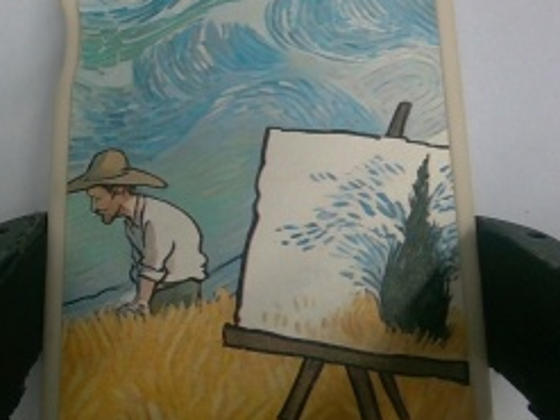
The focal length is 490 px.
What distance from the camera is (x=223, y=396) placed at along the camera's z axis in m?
0.075

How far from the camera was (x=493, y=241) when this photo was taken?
8.5 cm

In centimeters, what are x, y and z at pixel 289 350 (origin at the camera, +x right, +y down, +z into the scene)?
(0.1, 2.2, 7.8)

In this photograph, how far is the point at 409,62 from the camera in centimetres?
9.2

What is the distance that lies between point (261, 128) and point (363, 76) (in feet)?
0.069

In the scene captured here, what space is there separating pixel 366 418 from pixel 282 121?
0.050 metres

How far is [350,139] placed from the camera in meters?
0.087

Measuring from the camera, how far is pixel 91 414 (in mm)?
73

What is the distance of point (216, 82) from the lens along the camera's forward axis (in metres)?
0.085

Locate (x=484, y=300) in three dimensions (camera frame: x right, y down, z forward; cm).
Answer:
(3.4, 1.5, 8.8)

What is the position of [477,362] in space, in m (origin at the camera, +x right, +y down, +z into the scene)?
(0.031, 0.024, 0.083)

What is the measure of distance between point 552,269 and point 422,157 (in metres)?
0.026

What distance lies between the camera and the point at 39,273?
76 mm

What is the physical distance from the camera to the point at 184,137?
82 millimetres

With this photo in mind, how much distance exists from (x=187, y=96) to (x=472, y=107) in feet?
0.223

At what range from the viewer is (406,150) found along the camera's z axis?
88 mm

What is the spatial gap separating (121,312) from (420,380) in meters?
0.048

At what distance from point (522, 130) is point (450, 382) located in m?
0.064
